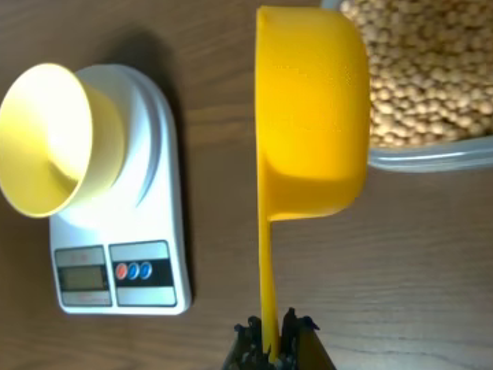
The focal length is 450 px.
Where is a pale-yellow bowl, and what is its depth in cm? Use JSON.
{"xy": [58, 134], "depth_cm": 39.3}
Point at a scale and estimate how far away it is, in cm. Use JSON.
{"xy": [117, 232], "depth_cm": 38.3}
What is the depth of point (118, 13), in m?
0.425
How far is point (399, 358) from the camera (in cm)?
29.0
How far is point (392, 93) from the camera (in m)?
0.233
